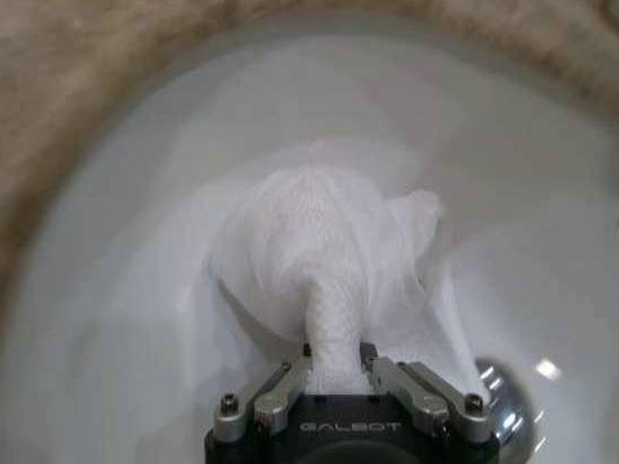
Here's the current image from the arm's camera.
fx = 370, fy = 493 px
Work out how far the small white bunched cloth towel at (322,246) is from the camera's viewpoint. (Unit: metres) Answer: 0.192
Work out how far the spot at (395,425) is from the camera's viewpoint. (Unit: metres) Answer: 0.128
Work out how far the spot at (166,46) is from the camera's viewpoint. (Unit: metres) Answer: 0.178
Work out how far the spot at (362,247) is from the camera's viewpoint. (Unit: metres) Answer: 0.206
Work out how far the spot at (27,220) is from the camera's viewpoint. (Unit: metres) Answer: 0.150
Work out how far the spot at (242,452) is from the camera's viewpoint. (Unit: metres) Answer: 0.117
